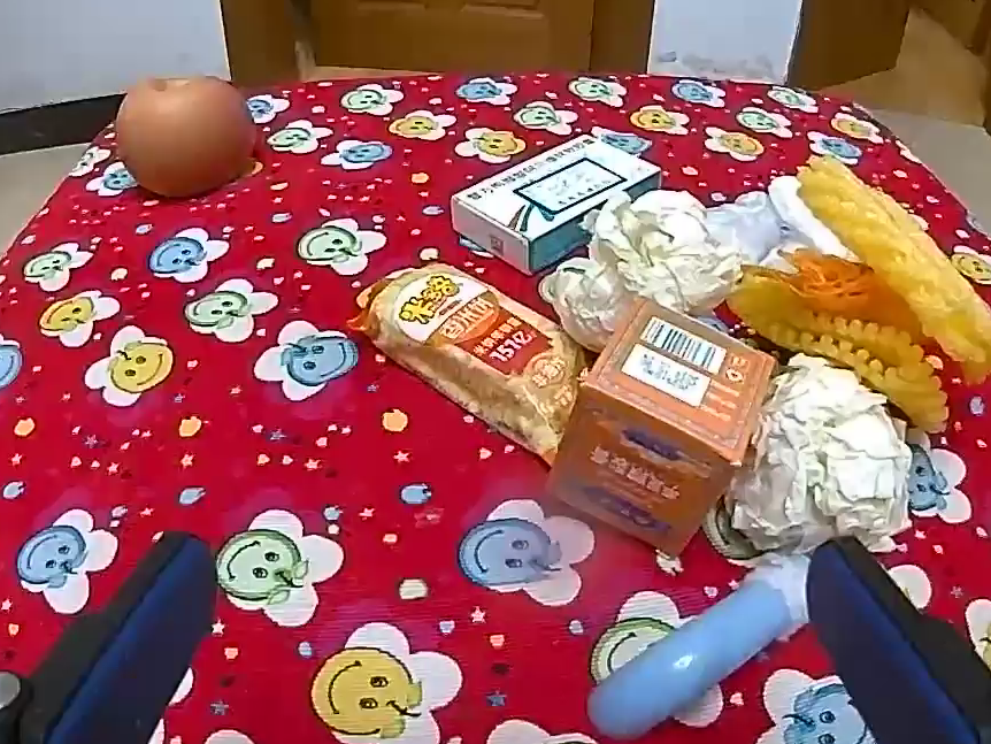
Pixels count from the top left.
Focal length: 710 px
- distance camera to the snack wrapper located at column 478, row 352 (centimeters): 23.4
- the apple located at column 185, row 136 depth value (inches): 12.7
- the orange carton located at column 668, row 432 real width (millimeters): 45
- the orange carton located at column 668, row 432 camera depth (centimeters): 16.8
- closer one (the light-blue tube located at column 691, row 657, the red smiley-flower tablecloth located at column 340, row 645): light-blue tube
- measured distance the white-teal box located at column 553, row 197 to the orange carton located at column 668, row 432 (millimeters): 162
